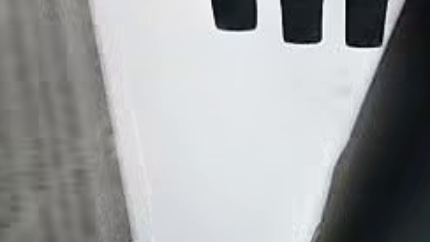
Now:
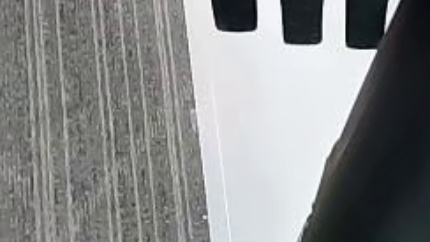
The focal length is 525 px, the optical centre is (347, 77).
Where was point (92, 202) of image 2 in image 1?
[12, 239]
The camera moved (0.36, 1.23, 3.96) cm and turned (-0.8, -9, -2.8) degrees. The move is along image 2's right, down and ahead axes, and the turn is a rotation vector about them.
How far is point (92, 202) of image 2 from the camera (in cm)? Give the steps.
In image 1: (12, 239)
Lens distortion: small
With the camera's turn undone = (12, 239) rotated by (0.8, 9, 2.8) degrees = (113, 205)
Disparity in x = 113 − 92 = 21 px
Pixels from centre = 113 − 347 = -234 px
Depth = (focal length × move right − pixels from centre × move ahead) / disparity = (525 × 0.36 − (-234) × 3.96) / 21 = (189 − (-926.64)) / 21 = 1115.64 / 21 = 53.1 cm
